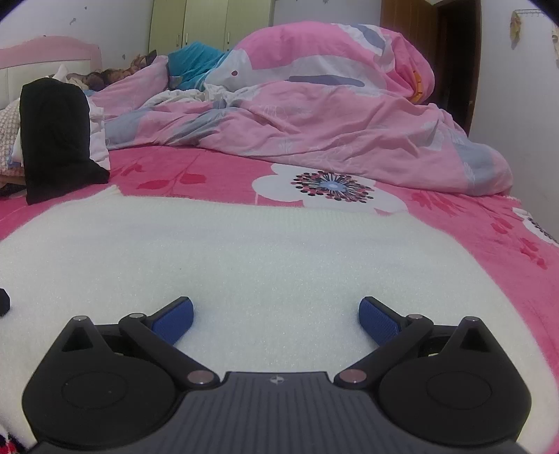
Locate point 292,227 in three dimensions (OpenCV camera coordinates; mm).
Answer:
(12, -9, 208)

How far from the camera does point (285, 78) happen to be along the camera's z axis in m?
0.715

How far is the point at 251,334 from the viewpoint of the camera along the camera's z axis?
11.7 centimetres

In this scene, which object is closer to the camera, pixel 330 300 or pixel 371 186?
pixel 330 300

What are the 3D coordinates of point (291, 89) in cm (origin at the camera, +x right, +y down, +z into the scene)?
(3.5, -38.4, 59.2)

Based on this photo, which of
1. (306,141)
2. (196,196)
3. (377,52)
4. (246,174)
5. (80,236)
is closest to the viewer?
(80,236)

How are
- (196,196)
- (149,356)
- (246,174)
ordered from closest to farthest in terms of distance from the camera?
(149,356) → (196,196) → (246,174)

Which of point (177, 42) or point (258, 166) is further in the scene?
point (177, 42)

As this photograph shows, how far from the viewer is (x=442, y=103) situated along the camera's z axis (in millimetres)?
1863

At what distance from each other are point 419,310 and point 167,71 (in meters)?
1.165

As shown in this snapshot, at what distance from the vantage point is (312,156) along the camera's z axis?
0.485m

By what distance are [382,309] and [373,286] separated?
3.7 centimetres

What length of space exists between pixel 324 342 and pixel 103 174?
45.2 cm

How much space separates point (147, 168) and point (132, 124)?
25.3cm

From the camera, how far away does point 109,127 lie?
54.9 cm

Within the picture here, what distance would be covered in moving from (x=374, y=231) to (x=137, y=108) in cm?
94.3

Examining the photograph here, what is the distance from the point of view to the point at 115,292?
0.412 feet

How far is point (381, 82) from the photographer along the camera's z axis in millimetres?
665

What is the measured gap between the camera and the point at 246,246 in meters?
0.177

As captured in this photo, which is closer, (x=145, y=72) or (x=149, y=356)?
(x=149, y=356)

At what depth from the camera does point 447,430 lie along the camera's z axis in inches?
1.29

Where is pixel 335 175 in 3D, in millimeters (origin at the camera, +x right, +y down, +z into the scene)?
(105, -117, 461)

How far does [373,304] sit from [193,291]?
3.70 inches
